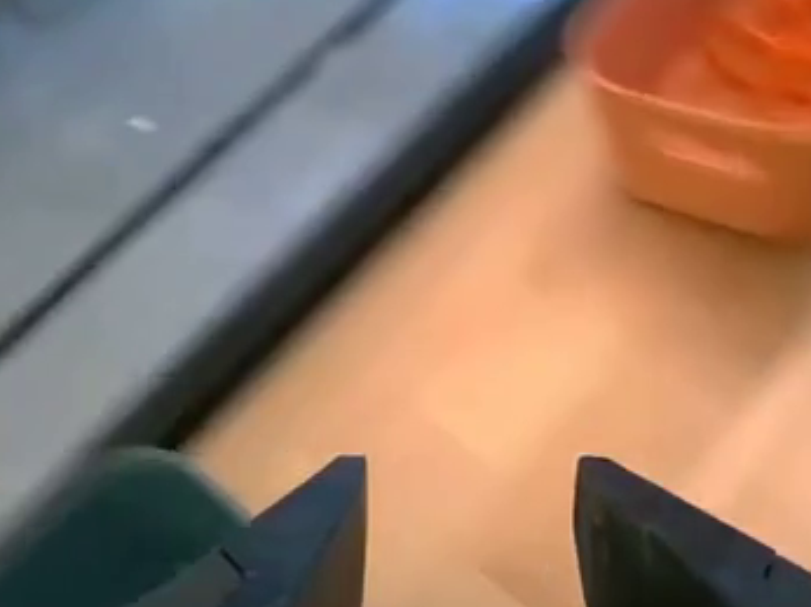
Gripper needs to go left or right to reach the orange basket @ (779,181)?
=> Right
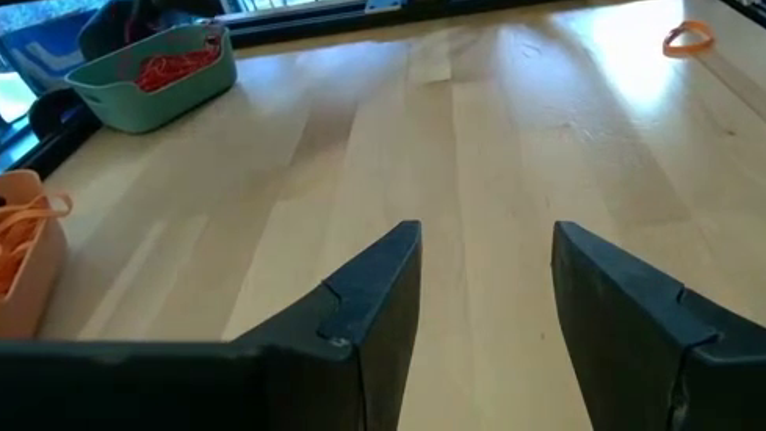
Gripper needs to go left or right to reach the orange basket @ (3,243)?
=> Left
